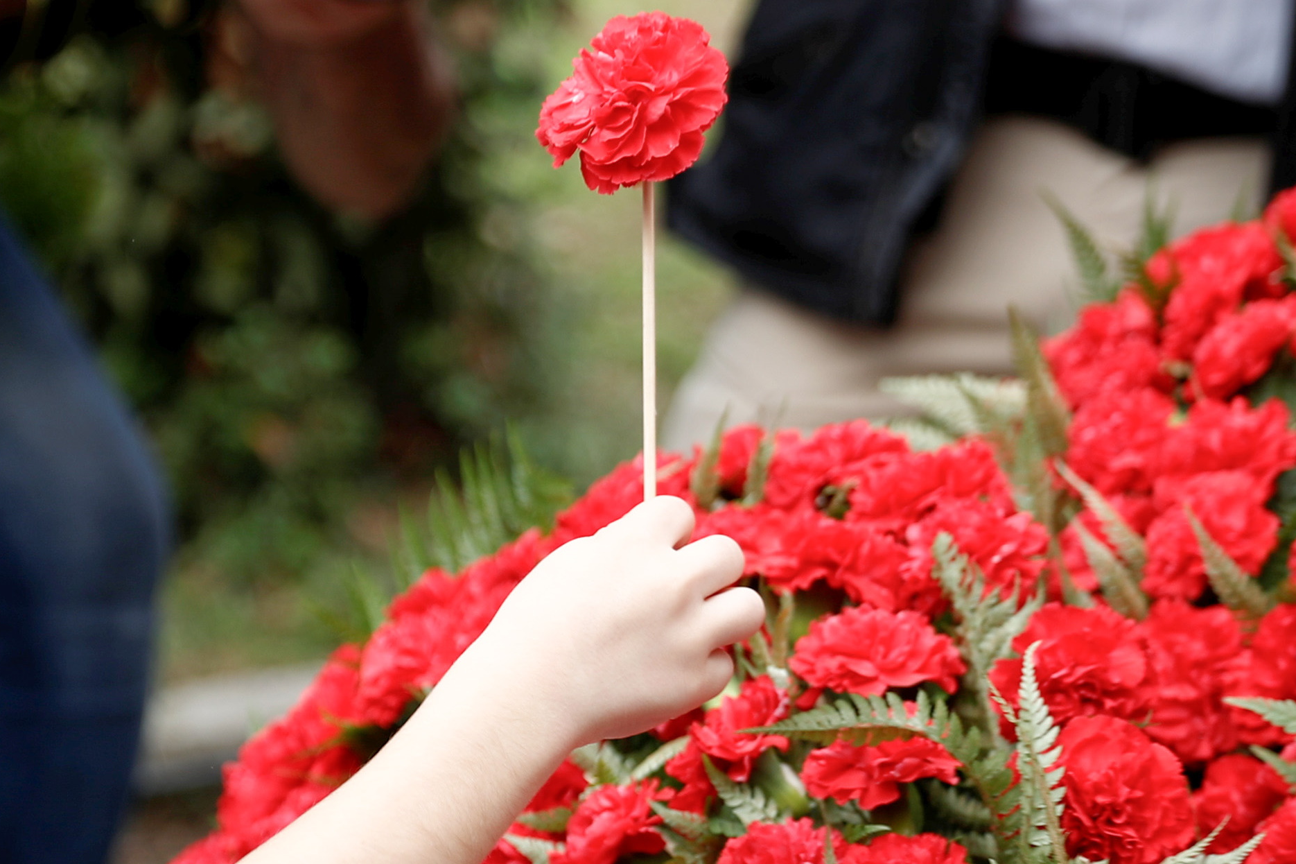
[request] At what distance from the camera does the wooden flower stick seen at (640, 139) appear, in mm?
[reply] 675
